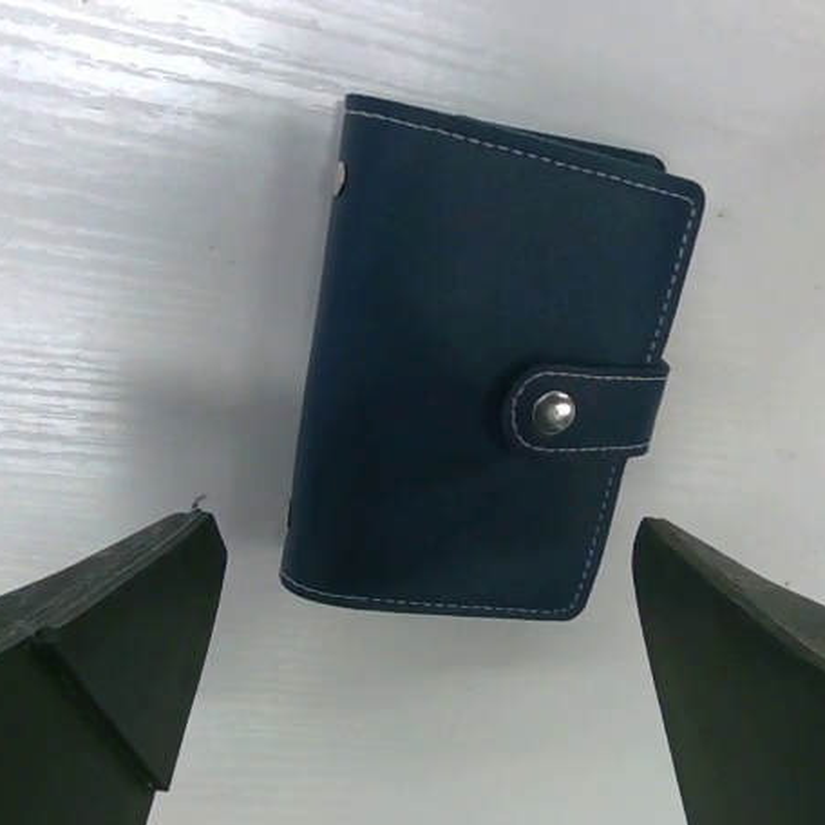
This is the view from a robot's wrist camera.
Q1. I need the width of the navy card holder seen at (509, 243). Tell me briefly.
A1. 7.6 cm wide.

Q2. How far is the navy card holder seen at (509, 243) from where the picture was taken? Tell me briefly.
A2. Looks like 15.5 cm.

